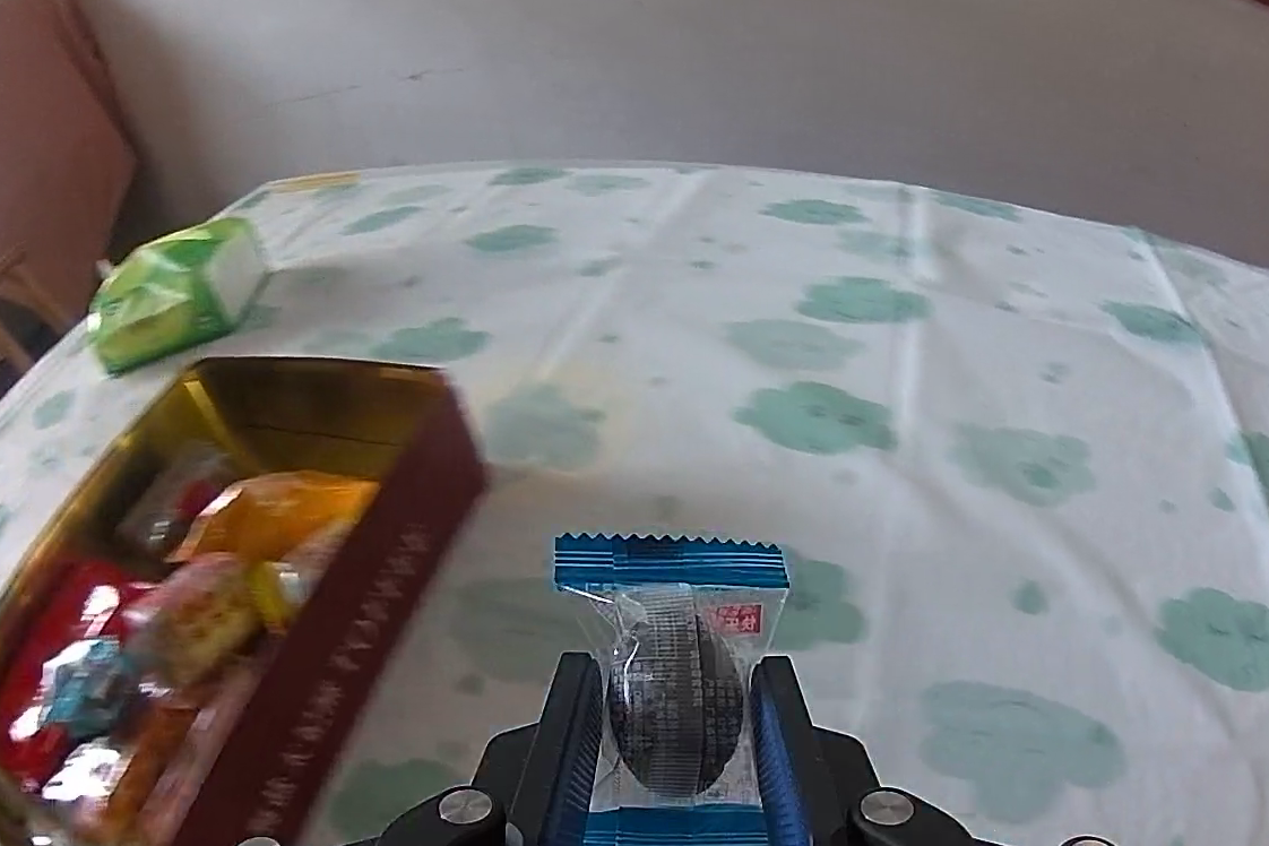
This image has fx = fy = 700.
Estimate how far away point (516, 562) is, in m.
0.25
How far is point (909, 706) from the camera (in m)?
0.20
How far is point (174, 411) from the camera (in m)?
0.28
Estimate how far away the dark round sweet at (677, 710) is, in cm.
11.5
